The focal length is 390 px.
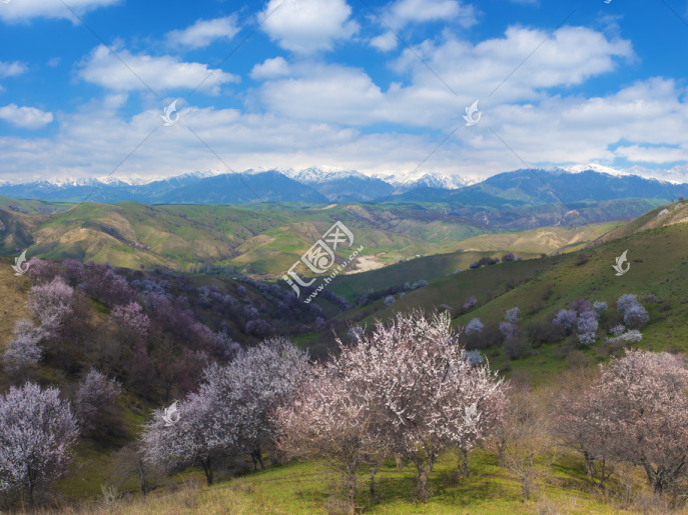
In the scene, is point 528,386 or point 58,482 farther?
point 528,386

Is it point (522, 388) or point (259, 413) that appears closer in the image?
point (259, 413)

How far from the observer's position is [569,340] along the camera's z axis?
80514 millimetres

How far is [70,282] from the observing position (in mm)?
72774

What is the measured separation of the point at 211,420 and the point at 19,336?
32.7 meters

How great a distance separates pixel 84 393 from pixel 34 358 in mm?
9087

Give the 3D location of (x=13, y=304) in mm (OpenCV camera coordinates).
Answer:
(-48137, 6949, 54276)

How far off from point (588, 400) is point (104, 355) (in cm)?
6095

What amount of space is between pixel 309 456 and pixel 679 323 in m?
80.0

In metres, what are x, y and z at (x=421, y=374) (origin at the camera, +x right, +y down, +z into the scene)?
(3.82, 5.98, 20.08)

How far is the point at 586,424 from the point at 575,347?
56.8m

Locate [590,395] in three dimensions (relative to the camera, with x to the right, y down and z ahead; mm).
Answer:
(18208, 10369, 30260)

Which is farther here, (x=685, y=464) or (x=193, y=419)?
(x=193, y=419)

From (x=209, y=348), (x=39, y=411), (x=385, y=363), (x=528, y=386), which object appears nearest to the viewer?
(x=385, y=363)

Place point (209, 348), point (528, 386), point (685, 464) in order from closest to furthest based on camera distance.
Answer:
point (685, 464) → point (528, 386) → point (209, 348)

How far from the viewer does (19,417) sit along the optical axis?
1159 inches

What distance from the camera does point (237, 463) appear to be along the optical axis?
38101 mm

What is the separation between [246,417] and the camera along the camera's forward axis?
3392 centimetres

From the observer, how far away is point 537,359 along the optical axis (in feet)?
258

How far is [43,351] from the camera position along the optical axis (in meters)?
50.4

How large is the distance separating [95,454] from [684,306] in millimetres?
98053

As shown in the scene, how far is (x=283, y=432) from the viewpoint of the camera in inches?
917

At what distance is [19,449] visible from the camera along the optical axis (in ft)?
91.3
